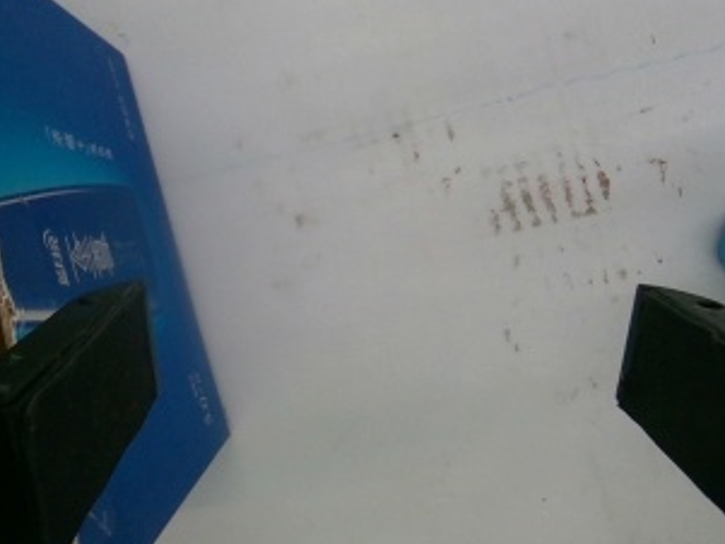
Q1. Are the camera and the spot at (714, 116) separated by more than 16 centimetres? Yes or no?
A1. yes

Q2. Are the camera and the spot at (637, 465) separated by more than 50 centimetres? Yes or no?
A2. no

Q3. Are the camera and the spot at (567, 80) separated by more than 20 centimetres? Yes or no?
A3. yes

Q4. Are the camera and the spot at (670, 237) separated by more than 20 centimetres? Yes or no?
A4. yes

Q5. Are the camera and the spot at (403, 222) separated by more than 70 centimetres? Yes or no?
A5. no

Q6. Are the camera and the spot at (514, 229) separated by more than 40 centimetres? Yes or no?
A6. no

